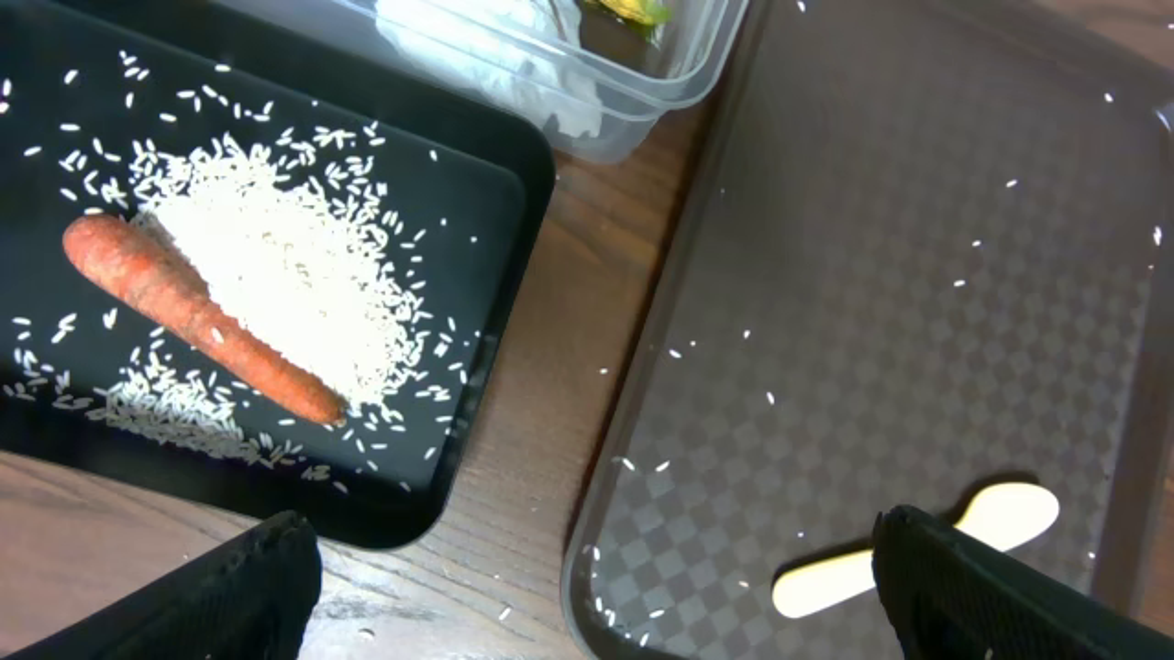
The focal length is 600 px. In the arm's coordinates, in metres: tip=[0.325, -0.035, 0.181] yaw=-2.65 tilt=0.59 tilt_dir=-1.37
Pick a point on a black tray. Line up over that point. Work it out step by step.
Black tray: at (483, 186)
Going straight down, the gripper lands at: (511, 444)
Error right in the picture ≈ -0.017 m
Error up in the picture ≈ 0.123 m
Picture right, in the arm's axes = (cos(yaw), sin(yaw)) = (cos(-2.65), sin(-2.65)) = (-0.882, -0.472)
Picture up, in the arm's axes = (-sin(yaw), cos(yaw)) = (0.472, -0.882)
Move = error right · picture right + error up · picture up = -0.017 · (-0.882, -0.472) + 0.123 · (0.472, -0.882) = (0.073, -0.100) m
Goal = tip + move = (0.325, -0.035) + (0.073, -0.100) = (0.398, -0.135) m
Distance to move = √(0.073² + (-0.100)²) = 0.124 m
Lined up before the move (within 0.02 m)? 0.124 ≥ 0.02, so no
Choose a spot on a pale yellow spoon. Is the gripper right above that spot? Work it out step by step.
Pale yellow spoon: at (1013, 512)
Going straight down, the gripper lands at: (511, 444)
Error right in the picture ≈ 0.263 m
Error up in the picture ≈ -0.036 m
Picture right, in the arm's axes = (cos(yaw), sin(yaw)) = (cos(-2.65), sin(-2.65)) = (-0.882, -0.472)
Picture up, in the arm's axes = (-sin(yaw), cos(yaw)) = (0.472, -0.882)
Move = error right · picture right + error up · picture up = 0.263 · (-0.882, -0.472) + (-0.036) · (0.472, -0.882) = (-0.249, -0.092) m
Goal = tip + move = (0.325, -0.035) + (-0.249, -0.092) = (0.076, -0.127) m
Distance to move = √((-0.249)² + (-0.092)²) = 0.265 m
Lined up (within 0.02 m)? 0.265 ≥ 0.02, so no
